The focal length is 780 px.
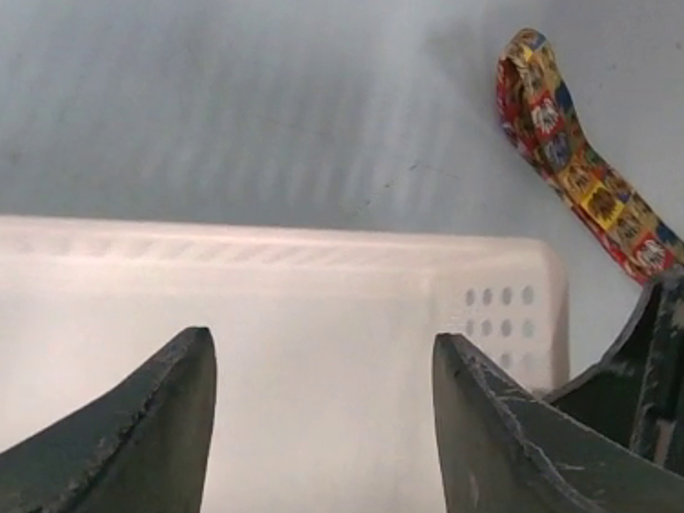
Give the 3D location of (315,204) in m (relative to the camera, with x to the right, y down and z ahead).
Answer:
(-0.014, -0.027, 0.414)

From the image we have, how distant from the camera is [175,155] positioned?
394mm

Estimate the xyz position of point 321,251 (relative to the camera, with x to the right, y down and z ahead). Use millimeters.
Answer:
(-11, -2, 397)

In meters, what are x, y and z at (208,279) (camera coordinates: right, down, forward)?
(-0.067, 0.011, 0.389)

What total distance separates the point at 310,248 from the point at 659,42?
28.1 centimetres

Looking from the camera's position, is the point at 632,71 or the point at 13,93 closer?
the point at 13,93

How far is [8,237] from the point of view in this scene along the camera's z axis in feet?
1.179

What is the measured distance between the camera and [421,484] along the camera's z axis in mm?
405

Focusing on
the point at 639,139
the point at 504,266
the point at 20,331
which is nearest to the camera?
the point at 20,331

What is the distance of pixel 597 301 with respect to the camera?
1.499 feet

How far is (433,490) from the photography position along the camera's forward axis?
1.333ft

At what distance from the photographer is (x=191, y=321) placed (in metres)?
0.383

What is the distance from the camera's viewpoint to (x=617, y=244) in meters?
0.459

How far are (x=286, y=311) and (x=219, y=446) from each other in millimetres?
74

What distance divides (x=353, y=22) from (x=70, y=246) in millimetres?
199

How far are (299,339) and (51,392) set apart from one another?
0.121 metres

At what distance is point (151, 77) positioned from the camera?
0.398 meters

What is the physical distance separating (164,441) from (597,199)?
395mm

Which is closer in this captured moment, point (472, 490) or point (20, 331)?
point (472, 490)

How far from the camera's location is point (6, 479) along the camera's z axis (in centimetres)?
7.9

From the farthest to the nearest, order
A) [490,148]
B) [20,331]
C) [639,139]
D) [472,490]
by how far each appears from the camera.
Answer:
[639,139] > [490,148] > [20,331] > [472,490]

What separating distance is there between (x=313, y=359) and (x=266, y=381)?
27mm

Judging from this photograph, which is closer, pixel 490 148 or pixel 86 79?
pixel 86 79
